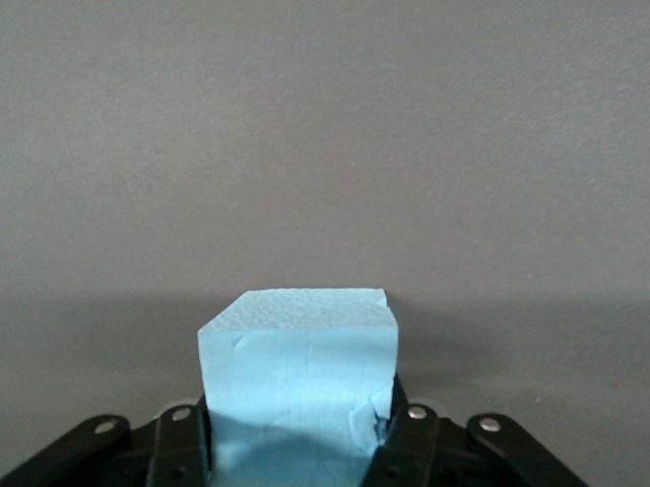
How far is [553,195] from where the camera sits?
15.5 centimetres

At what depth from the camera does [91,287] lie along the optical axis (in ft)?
0.587

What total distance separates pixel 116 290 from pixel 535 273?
0.181 m

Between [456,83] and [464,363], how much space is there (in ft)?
0.374

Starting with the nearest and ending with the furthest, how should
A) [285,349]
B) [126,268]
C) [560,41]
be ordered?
1. [285,349]
2. [560,41]
3. [126,268]

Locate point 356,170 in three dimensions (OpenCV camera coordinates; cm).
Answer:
(1.2, -3.1, 16.2)

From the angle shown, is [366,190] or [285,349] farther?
[366,190]

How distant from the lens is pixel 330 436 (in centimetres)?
11.6

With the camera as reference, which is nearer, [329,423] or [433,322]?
[329,423]

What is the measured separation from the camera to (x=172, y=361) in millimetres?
177

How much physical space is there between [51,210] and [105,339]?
0.064 metres

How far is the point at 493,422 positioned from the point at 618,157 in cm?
11.6

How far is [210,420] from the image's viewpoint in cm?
12.0

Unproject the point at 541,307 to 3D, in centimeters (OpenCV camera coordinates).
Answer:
(8.7, 2.5, 15.8)

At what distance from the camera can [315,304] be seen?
14.2 cm

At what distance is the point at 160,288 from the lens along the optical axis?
0.574 ft

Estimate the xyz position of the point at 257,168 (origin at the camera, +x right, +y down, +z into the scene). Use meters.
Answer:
(-0.030, -0.032, 0.167)

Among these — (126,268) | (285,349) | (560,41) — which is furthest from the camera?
(126,268)

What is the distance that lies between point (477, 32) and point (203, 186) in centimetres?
12.8

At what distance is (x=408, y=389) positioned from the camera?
0.165 meters

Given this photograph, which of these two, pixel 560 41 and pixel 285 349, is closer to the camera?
pixel 285 349

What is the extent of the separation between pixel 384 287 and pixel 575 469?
108 mm

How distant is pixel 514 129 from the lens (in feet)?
0.508
